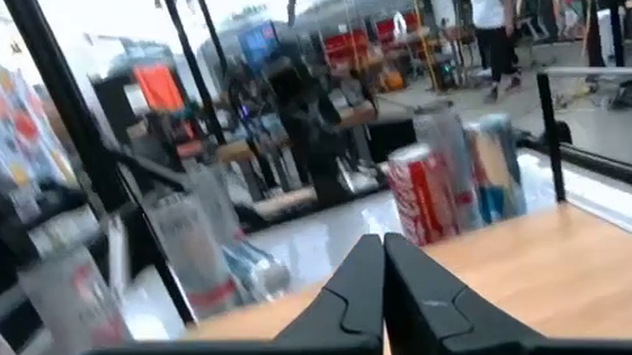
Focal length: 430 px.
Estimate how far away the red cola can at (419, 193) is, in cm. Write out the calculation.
Actual span ≈ 6.1 cm
Endpoints: (397, 200), (448, 186)
Span in the image = √((448 − 397)² + (200 − 186)²) = 53 px
Depth = focal length × actual span ÷ span in the image = 430 × 6.1 ÷ 53 = 49.5 cm
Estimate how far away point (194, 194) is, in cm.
48.3
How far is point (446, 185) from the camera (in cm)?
48.7
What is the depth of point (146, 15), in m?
2.944
